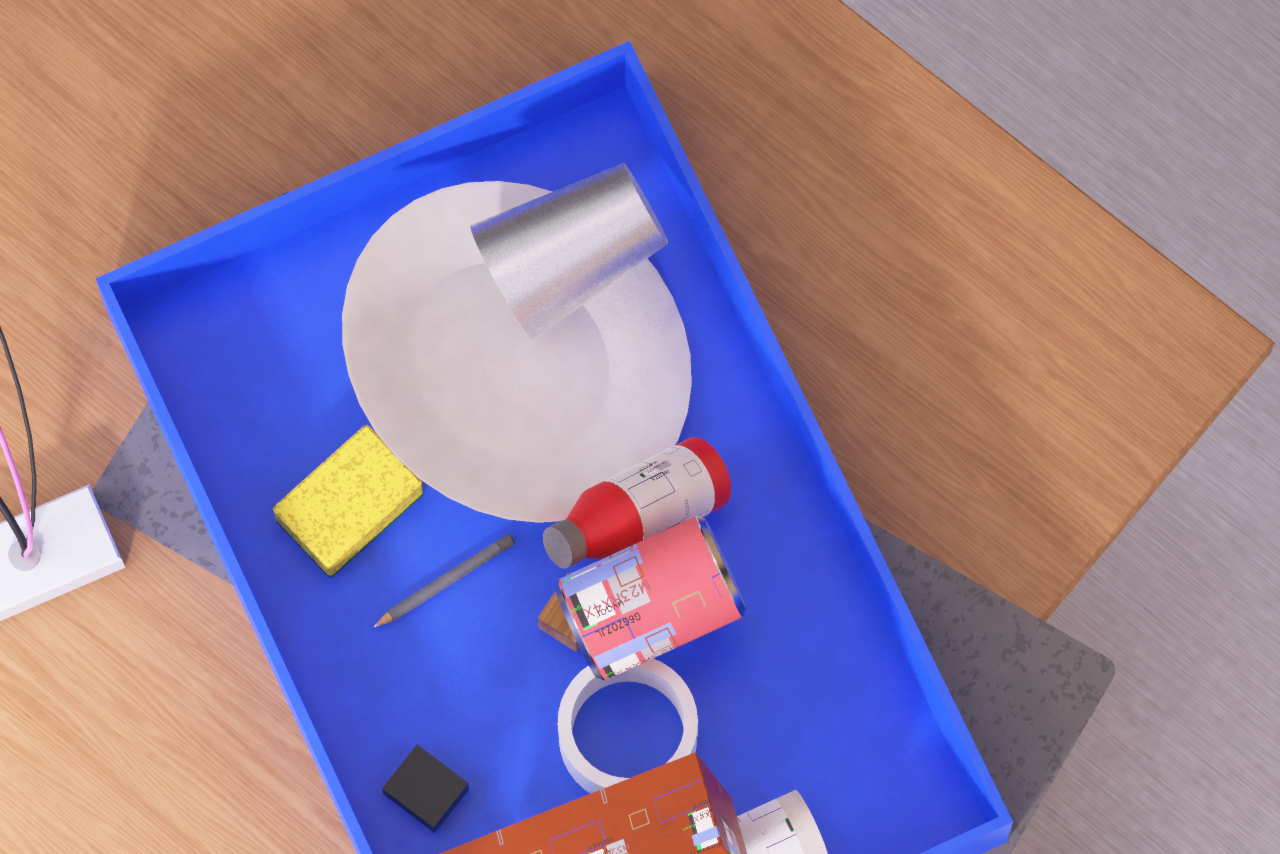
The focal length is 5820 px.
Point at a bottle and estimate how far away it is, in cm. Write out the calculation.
Position in the image: (641, 503)
Opposite edges: (547, 551), (724, 463)
Size in the image = sqrt((724 - 547)^2 + (551 - 463)^2) = 198 px
Actual size ≈ 13.9 cm
Distance from the camera = focal length * actual size / size in the image = 5820 * 13.9 / 198 = 408.6 cm
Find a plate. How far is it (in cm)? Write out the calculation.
Position in the image: (497, 381)
Opposite edges: (414, 200), (603, 480)
Size in the image = sqrt((603 - 414)^2 + (480 - 200)^2) = 338 px
Actual size ≈ 23.2 cm
Distance from the camera = focal length * actual size / size in the image = 5820 * 23.2 / 338 = 399.5 cm
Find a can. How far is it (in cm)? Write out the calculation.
Position in the image: (650, 598)
Opposite edges: (573, 633), (726, 563)
Size in the image = sqrt((726 - 573)^2 + (633 - 563)^2) = 168 px
Actual size ≈ 11.1 cm
Distance from the camera = focal length * actual size / size in the image = 5820 * 11.1 / 168 = 384.5 cm
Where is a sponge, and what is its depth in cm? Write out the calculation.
Position in the image: (348, 501)
Opposite edges: (299, 545), (395, 458)
Size in the image = sqrt((395 - 299)^2 + (545 - 458)^2) = 130 px
Actual size ≈ 8.8 cm
Distance from the camera = focal length * actual size / size in the image = 5820 * 8.8 / 130 = 394.0 cm
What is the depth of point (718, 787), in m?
3.806
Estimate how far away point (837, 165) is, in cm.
404.3
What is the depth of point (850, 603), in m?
3.961
